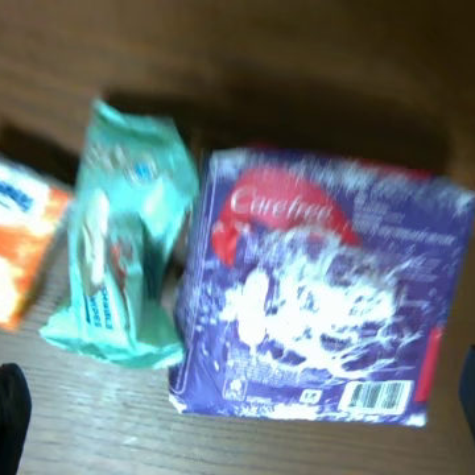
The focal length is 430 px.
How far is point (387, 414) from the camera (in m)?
0.198
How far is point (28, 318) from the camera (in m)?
0.231
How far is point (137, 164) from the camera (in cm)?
18.2
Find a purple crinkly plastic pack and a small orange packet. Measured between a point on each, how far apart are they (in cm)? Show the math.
Purple crinkly plastic pack: at (329, 239), depth ≈ 17.8 cm
Small orange packet: at (5, 209), depth ≈ 19.0 cm
Offset across the image ≈ 14.2 cm
Depth offset = 19.0 - 17.8 = 1.2 cm
Distance = √(offset across the image² + depth offset²) = √(14.2² + 1.2²) = 14.3 cm
